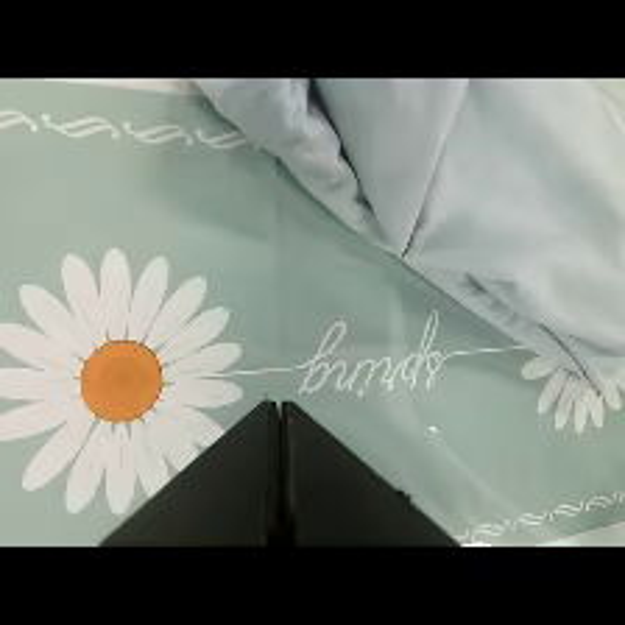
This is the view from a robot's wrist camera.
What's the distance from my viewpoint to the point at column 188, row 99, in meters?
0.318 m
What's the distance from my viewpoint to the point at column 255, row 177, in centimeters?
33.6 cm
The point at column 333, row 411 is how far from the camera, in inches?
14.3 in
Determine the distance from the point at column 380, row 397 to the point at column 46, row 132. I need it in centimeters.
21.8 cm
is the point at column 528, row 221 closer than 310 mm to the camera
no
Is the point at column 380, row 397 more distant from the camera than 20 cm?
yes
